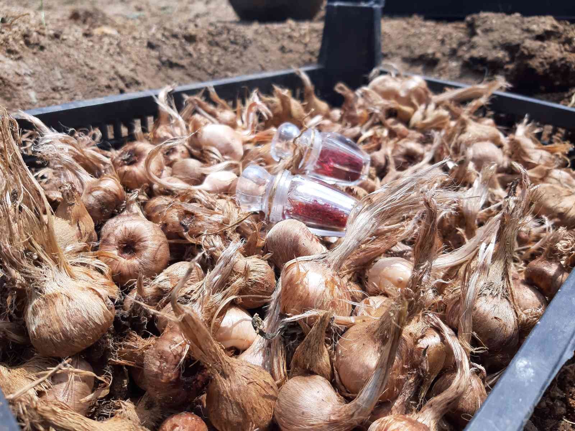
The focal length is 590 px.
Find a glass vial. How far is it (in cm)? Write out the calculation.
Location: (294, 199)
Edge pixels: (238, 183), (348, 215)
Span in the image = sqrt((348 - 238)^2 + (215 - 183)^2) = 115 px
Real span ≈ 5.1 cm
Distance = focal length * real span / span in the image = 590 * 5.1 / 115 = 26.2 cm
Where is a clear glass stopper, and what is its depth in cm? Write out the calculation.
Location: (253, 188)
Edge pixels: (248, 211), (257, 165)
Span in the image = sqrt((257 - 248)^2 + (211 - 165)^2) = 47 px
Real span ≈ 2.2 cm
Distance = focal length * real span / span in the image = 590 * 2.2 / 47 = 27.6 cm
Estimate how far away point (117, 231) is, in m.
0.252
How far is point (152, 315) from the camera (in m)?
0.233
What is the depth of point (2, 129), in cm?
21.0
